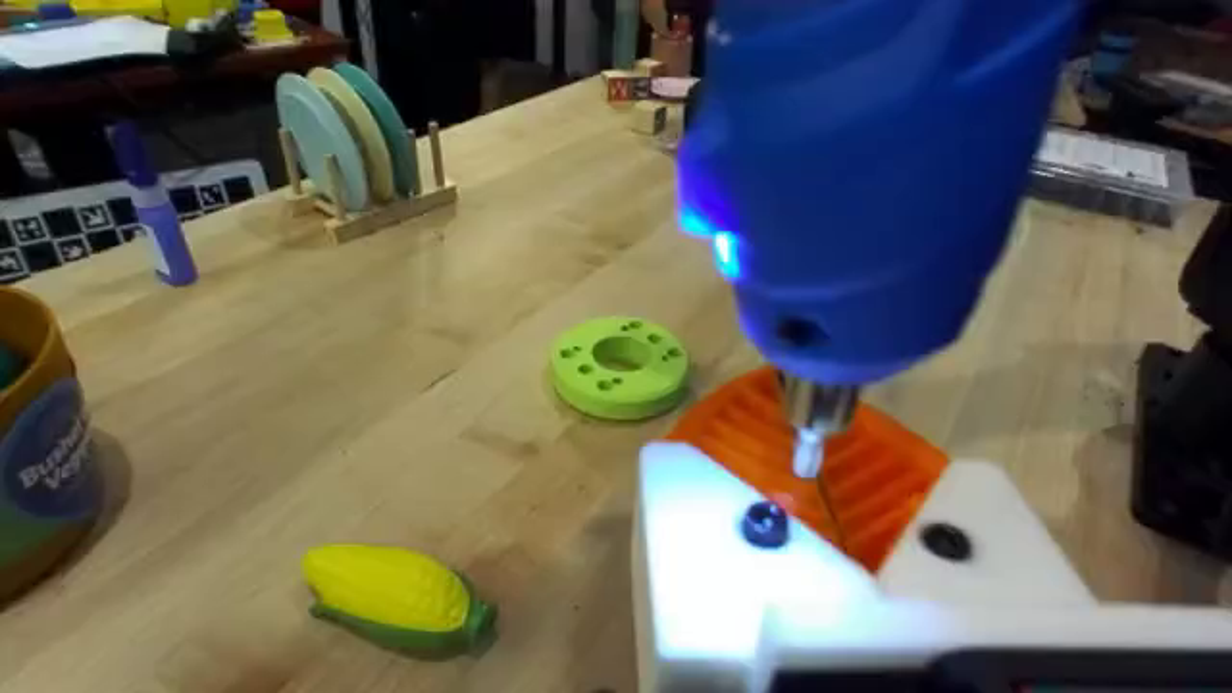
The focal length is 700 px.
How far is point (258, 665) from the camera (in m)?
0.294
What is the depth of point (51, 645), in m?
0.296
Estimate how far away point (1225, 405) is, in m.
0.389
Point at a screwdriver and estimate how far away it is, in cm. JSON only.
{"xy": [867, 176], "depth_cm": 8.1}
